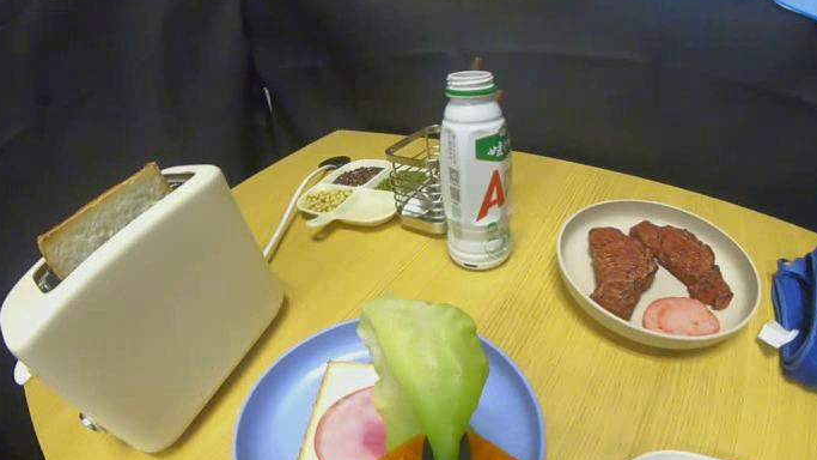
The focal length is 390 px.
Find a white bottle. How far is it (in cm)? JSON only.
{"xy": [475, 182], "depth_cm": 31.7}
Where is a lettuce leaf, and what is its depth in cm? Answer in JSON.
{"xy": [425, 368], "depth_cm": 15.2}
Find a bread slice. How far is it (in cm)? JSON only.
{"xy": [339, 379], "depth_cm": 22.2}
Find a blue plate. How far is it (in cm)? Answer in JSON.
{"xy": [264, 427], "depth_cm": 23.3}
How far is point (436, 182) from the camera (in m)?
0.408
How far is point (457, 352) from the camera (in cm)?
15.7
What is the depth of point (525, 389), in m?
0.226
